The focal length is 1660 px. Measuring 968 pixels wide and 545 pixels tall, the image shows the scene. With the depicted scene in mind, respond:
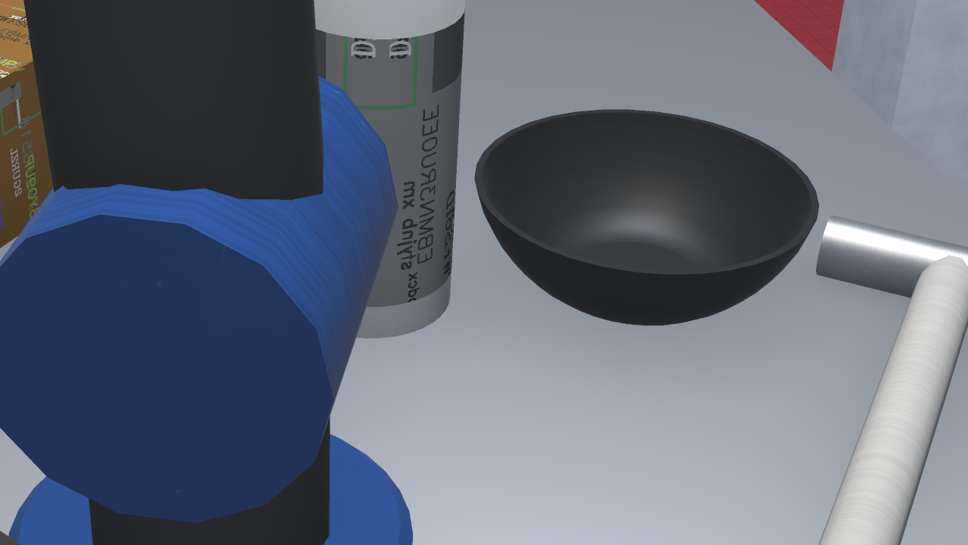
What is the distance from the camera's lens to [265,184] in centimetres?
42.2

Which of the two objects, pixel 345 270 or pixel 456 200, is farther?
pixel 456 200

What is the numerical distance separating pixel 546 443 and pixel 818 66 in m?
0.391

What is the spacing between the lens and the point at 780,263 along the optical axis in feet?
2.147

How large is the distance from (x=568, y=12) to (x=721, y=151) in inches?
10.07

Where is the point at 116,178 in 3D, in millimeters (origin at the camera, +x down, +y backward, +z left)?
(-23, -413, 91)

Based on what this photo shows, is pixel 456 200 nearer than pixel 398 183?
No

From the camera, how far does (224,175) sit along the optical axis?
414 millimetres

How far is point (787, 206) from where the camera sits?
0.708 metres

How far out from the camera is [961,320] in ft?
2.182

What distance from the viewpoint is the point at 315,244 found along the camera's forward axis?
430 millimetres

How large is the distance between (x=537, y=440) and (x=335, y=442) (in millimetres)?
95

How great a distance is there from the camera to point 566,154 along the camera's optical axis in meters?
0.744

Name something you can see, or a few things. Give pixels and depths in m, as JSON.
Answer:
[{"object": "bowl", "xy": [643, 212], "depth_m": 0.748}]

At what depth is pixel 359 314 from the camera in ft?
1.481

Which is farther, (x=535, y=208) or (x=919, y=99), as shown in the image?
(x=919, y=99)

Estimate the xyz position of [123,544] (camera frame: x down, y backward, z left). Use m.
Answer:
(0.078, -0.481, 0.104)

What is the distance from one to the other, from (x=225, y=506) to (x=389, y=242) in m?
0.219
